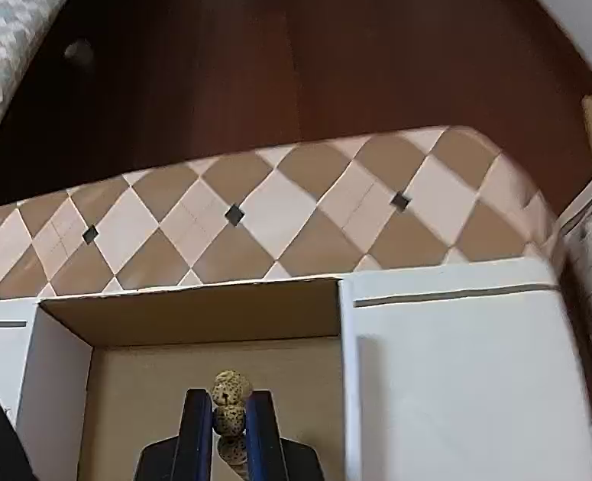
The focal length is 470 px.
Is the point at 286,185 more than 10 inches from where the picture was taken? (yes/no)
yes
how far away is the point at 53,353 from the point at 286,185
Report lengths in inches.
8.0 inches
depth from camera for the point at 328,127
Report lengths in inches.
39.7 inches
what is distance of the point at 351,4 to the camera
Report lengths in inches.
50.3 inches
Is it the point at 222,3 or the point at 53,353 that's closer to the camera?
the point at 53,353
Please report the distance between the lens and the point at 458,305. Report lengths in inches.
11.4 inches
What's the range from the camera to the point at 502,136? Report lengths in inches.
37.6 inches
